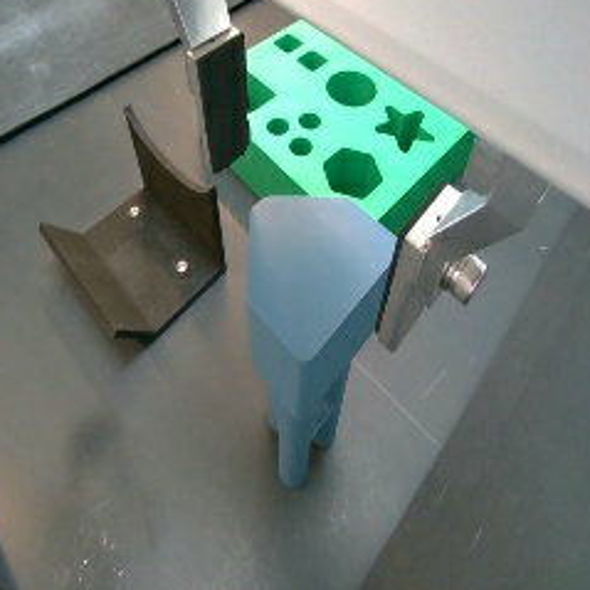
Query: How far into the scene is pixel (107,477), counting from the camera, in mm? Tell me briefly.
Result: Pixel (107,477) sits 262 millimetres from the camera.
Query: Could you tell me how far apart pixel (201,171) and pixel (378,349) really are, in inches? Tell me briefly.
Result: The real-world distance between pixel (201,171) and pixel (378,349) is approximately 9.3 inches.
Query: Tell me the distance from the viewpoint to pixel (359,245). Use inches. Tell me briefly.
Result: Pixel (359,245) has a depth from the camera of 6.4 inches.
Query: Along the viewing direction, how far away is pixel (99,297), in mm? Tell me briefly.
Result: Relative to the camera, pixel (99,297) sits at a depth of 294 millimetres.
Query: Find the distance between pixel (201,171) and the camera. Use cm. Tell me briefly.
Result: From the lens, pixel (201,171) is about 41.2 centimetres away.
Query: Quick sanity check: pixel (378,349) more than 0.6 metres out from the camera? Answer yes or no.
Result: No.
